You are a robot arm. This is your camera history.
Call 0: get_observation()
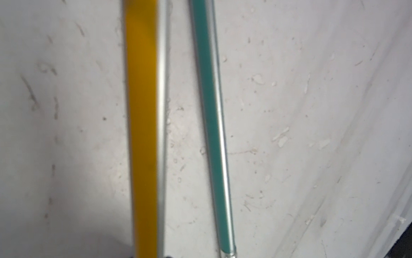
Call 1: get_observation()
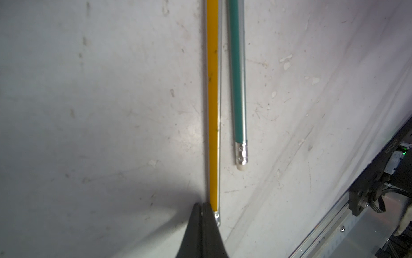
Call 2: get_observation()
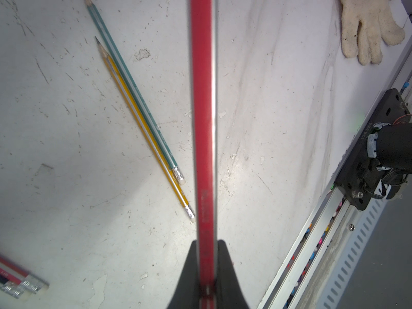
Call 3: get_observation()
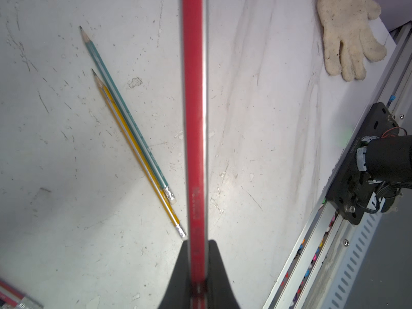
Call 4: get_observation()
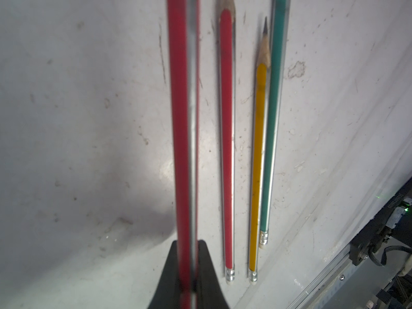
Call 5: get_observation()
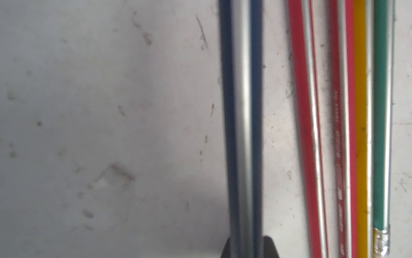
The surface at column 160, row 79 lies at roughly 8 centimetres from the camera.
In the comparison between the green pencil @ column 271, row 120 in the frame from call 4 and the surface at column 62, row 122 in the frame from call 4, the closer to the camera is the surface at column 62, row 122 in the frame from call 4.
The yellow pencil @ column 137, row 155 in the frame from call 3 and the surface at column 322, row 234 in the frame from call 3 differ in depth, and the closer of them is the yellow pencil @ column 137, row 155 in the frame from call 3.
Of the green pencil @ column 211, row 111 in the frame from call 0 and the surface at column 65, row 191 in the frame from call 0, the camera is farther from the green pencil @ column 211, row 111 in the frame from call 0.
